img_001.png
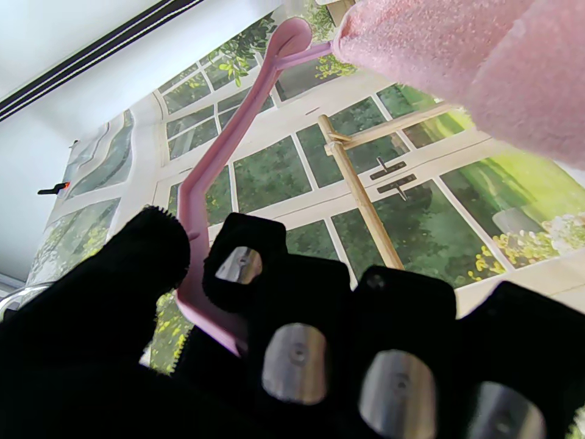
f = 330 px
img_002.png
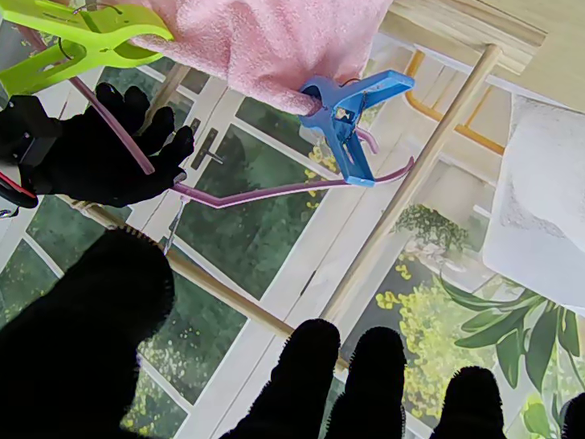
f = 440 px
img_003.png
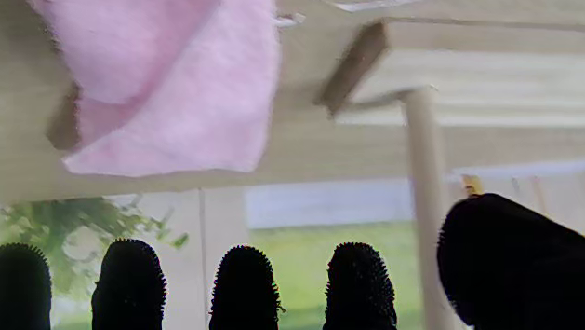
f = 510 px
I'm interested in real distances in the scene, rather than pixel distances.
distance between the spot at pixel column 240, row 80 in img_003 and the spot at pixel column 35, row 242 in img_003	11.8 inches
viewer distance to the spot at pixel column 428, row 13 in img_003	9.2 inches
